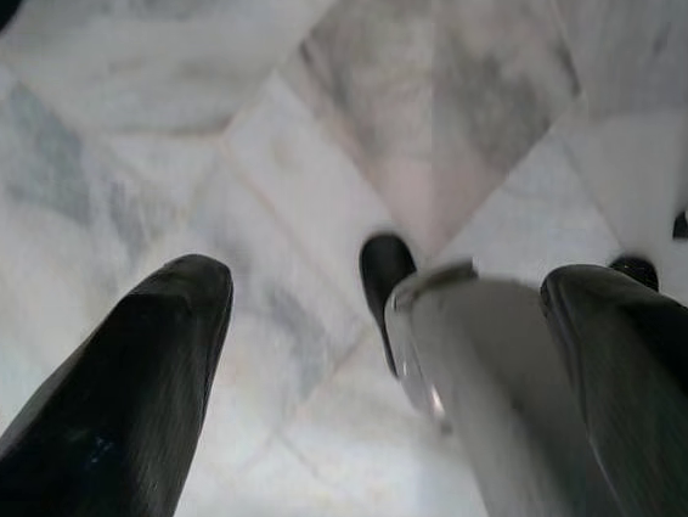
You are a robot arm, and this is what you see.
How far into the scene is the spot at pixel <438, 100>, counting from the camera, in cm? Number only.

61.9

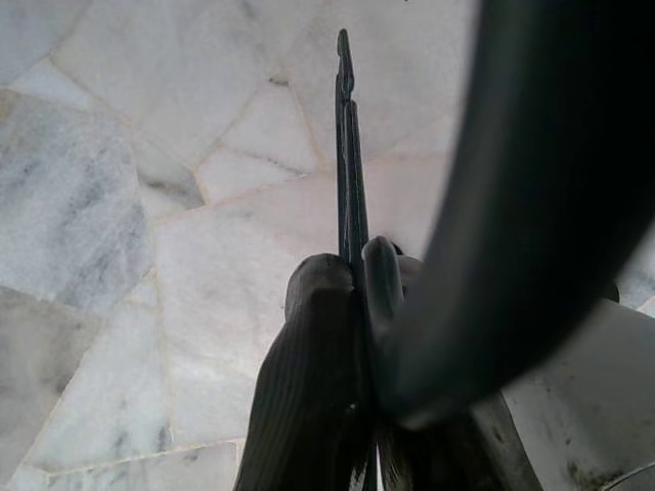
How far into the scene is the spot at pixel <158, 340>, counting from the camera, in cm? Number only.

68.7

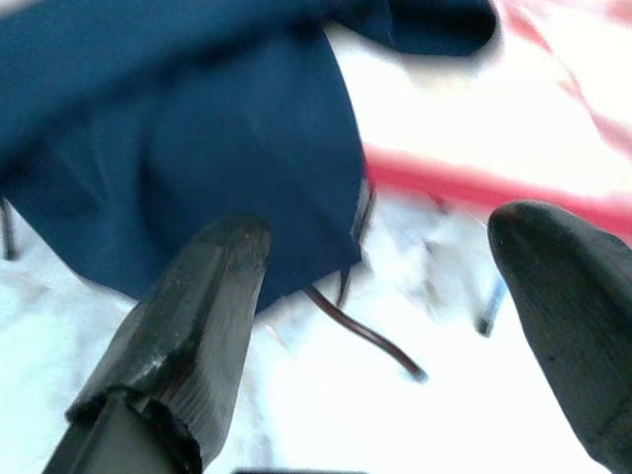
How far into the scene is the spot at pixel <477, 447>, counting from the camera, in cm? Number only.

70.3

